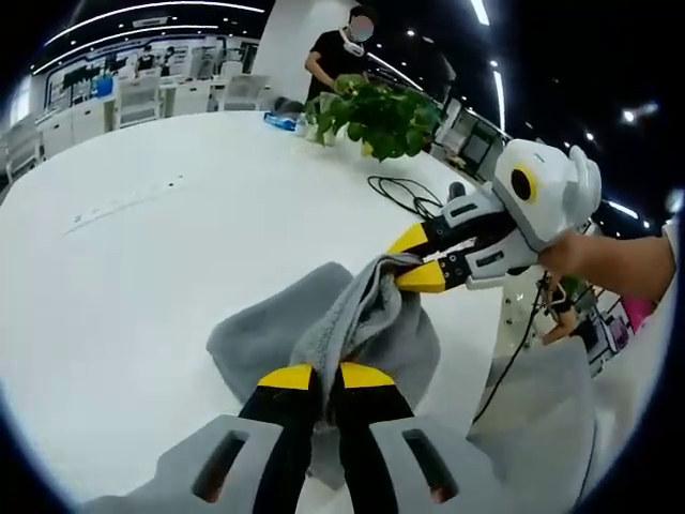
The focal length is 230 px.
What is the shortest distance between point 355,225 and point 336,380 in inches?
13.29

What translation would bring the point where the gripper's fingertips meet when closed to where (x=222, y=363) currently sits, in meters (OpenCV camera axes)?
(-0.095, 0.039, 0.042)

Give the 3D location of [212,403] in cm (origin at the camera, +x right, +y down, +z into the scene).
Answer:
(-10.5, 12.2, 14.6)

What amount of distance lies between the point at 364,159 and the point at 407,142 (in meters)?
0.234

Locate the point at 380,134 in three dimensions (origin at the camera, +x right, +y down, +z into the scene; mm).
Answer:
(122, -334, 524)

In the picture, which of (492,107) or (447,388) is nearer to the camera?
(447,388)

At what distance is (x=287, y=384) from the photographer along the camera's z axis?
0.081 meters

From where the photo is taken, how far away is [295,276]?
0.278 m

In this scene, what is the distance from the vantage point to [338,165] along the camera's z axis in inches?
23.70

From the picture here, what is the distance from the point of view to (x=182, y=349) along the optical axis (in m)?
0.166

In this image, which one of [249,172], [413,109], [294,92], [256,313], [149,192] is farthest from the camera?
[294,92]

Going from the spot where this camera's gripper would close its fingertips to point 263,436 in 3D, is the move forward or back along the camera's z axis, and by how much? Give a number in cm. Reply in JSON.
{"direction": "back", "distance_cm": 7.6}

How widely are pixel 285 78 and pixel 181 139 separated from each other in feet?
8.274

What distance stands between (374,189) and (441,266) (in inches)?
17.25

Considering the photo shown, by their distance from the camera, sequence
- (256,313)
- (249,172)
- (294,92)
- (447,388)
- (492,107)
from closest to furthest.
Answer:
(256,313) < (447,388) < (249,172) < (294,92) < (492,107)

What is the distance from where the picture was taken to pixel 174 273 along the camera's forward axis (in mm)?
216

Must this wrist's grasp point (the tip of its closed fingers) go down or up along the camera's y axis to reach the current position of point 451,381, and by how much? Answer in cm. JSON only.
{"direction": "down", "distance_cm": 10.7}

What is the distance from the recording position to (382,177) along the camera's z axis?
643 millimetres

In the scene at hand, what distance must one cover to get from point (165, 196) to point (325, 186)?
1.075 feet

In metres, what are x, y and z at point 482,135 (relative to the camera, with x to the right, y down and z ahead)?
(3.863, -3.282, 4.310)

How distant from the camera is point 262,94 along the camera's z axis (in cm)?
204.7

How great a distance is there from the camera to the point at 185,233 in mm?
260

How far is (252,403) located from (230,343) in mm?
130

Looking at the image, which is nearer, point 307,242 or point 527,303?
point 307,242

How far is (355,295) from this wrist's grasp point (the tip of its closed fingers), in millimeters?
36

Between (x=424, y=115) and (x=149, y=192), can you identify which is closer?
(x=149, y=192)

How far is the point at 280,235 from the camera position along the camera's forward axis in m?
0.322
